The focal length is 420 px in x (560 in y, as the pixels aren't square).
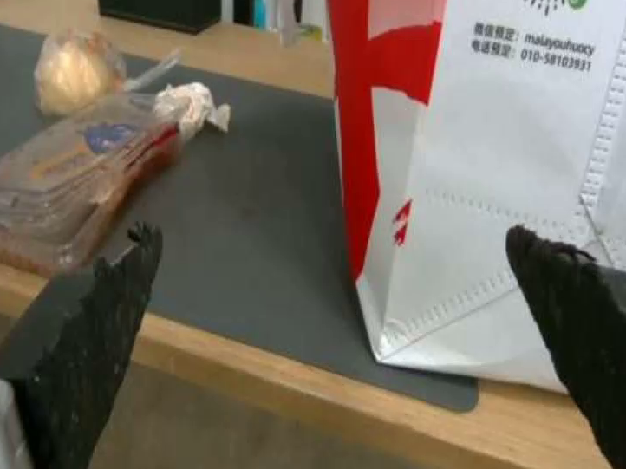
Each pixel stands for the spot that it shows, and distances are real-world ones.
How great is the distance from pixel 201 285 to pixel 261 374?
7.9cm

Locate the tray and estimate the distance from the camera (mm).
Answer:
(57, 177), 352 mm

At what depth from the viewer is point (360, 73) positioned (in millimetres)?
261

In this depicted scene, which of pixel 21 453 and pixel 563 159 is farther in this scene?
pixel 563 159

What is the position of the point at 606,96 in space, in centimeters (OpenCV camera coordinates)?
(14.9, -5.2, 21.7)

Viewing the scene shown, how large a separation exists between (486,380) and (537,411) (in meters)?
0.034

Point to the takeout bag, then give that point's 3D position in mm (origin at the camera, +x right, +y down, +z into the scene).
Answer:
(510, 129), at (105, -42, 229)

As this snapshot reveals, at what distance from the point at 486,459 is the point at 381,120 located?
172 millimetres

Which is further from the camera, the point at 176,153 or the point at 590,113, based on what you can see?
the point at 176,153

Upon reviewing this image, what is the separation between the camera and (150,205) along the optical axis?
385 millimetres

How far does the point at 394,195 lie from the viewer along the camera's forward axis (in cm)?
25.7

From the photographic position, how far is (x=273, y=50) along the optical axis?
754mm

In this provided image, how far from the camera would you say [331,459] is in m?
1.067

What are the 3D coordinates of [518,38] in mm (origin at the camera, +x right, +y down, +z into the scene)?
(103, -74, 214)

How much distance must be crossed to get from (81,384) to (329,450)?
107.8 cm

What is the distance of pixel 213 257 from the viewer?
1.133 feet

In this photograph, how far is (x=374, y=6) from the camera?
0.792ft

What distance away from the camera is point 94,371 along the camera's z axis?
0.086 meters

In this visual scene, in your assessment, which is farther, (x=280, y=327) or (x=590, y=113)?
(x=280, y=327)
